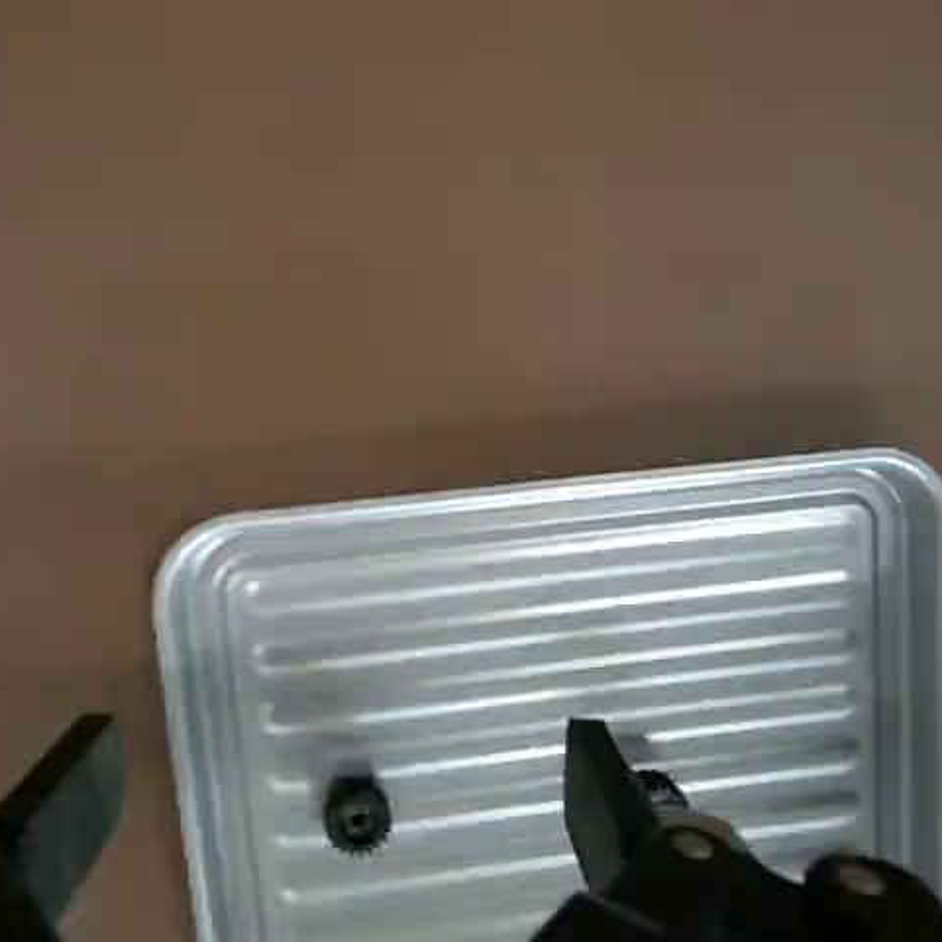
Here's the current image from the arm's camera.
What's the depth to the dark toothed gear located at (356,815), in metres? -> The dark toothed gear located at (356,815) sits about 0.248 m away.
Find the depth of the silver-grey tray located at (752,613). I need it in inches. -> Close to 10.1 in.
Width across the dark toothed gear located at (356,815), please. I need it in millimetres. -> About 22 mm.
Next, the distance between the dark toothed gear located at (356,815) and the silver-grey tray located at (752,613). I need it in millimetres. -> roughly 149 mm
